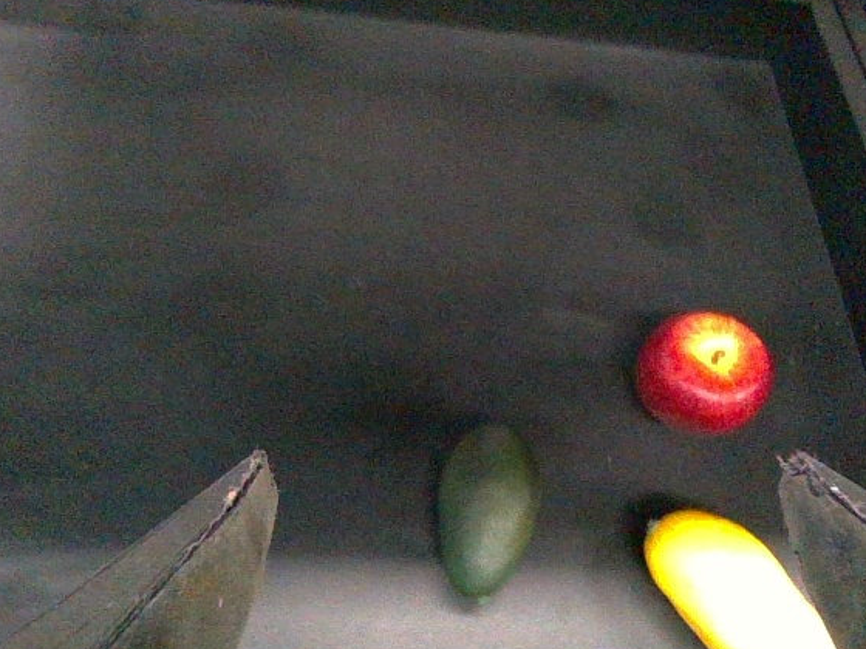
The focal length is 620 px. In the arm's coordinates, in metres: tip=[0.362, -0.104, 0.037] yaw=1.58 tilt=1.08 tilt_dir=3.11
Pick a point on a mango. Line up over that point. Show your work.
Mango: at (743, 603)
Where the gripper would land: (429, 638)
Error right in the image: about 0.159 m
Error up in the image: about 0.016 m
Image right, in the arm's axes = (cos(yaw), sin(yaw)) = (cos(1.58), sin(1.58)) = (-0.009, 1.000)
Image up, in the arm's axes = (-sin(yaw), cos(yaw)) = (-1.000, -0.009)
Move = error right * image right + error up * image up = 0.159 * (-0.009, 1.000) + 0.016 * (-1.000, -0.009) = (-0.017, 0.159) m
New position = tip + move = (0.362, -0.104) + (-0.017, 0.159) = (0.345, 0.055) m
Length of the move = sqrt((-0.017)^2 + 0.159^2) = 0.160 m
Lined up before the move (within 0.02 m)? 0.160 >= 0.02, so no
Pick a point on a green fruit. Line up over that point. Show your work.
Green fruit: at (489, 510)
Where the gripper would land: (429, 638)
Error right in the image: about 0.026 m
Error up in the image: about 0.057 m
Image right, in the arm's axes = (cos(yaw), sin(yaw)) = (cos(1.58), sin(1.58)) = (-0.009, 1.000)
Image up, in the arm's axes = (-sin(yaw), cos(yaw)) = (-1.000, -0.009)
Move = error right * image right + error up * image up = 0.026 * (-0.009, 1.000) + 0.057 * (-1.000, -0.009) = (-0.057, 0.025) m
New position = tip + move = (0.362, -0.104) + (-0.057, 0.025) = (0.305, -0.079) m
Length of the move = sqrt((-0.057)^2 + 0.025^2) = 0.062 m
Lined up before the move (within 0.02 m)? 0.062 >= 0.02, so no
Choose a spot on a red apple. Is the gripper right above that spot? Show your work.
Red apple: at (705, 371)
Where the gripper would land: (429, 638)
Error right in the image: about 0.152 m
Error up in the image: about 0.139 m
Image right, in the arm's axes = (cos(yaw), sin(yaw)) = (cos(1.58), sin(1.58)) = (-0.009, 1.000)
Image up, in the arm's axes = (-sin(yaw), cos(yaw)) = (-1.000, -0.009)
Move = error right * image right + error up * image up = 0.152 * (-0.009, 1.000) + 0.139 * (-1.000, -0.009) = (-0.140, 0.151) m
New position = tip + move = (0.362, -0.104) + (-0.140, 0.151) = (0.222, 0.047) m
Length of the move = sqrt((-0.140)^2 + 0.151^2) = 0.206 m
Lined up (within 0.02 m)? 0.206 >= 0.02, so no
